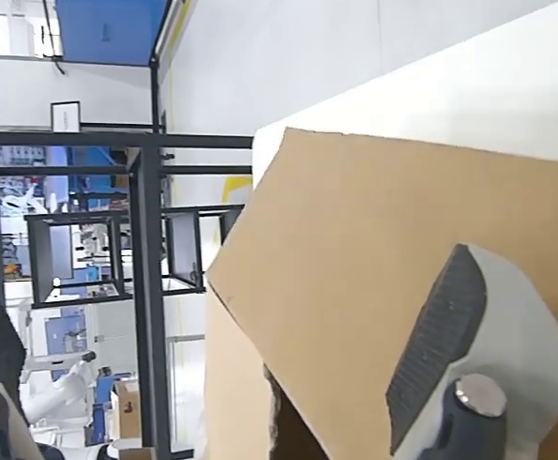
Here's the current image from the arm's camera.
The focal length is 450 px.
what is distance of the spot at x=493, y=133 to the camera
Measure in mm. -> ~289 millimetres
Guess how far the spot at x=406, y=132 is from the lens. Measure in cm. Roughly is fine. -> ~37 centimetres
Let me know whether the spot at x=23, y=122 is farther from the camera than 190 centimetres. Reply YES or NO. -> YES
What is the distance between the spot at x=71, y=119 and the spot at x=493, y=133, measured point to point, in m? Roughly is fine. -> ~2.78 metres
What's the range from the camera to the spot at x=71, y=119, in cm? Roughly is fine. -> ~263 centimetres
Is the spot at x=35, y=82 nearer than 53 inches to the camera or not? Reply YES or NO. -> NO
